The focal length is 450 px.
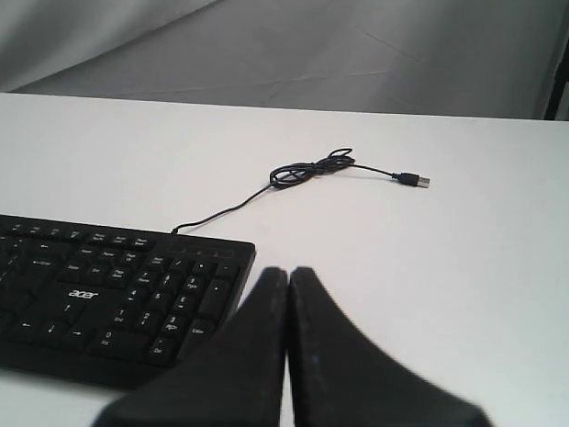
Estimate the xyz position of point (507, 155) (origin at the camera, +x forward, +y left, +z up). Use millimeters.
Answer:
(517, -253, 66)

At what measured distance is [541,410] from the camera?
265mm

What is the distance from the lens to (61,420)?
0.263 metres

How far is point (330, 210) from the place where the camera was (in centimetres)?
43.1

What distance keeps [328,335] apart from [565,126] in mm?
623

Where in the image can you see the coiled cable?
(310, 170)

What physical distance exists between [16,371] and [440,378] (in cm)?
26.3

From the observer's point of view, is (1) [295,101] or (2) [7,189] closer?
(2) [7,189]

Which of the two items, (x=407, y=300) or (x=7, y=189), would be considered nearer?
(x=407, y=300)

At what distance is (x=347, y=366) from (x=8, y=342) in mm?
287

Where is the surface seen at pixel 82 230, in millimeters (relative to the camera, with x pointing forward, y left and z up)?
(367, 163, -13)

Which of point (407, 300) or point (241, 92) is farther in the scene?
point (241, 92)

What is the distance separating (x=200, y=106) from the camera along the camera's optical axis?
2.159 ft

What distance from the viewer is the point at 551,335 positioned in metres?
0.309

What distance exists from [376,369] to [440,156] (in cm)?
48.4

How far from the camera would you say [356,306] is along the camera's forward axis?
0.332 meters

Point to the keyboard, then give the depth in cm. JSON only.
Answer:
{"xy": [109, 292], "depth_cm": 30.9}

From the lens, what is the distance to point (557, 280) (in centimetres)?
35.2

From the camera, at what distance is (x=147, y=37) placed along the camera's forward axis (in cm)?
91.1
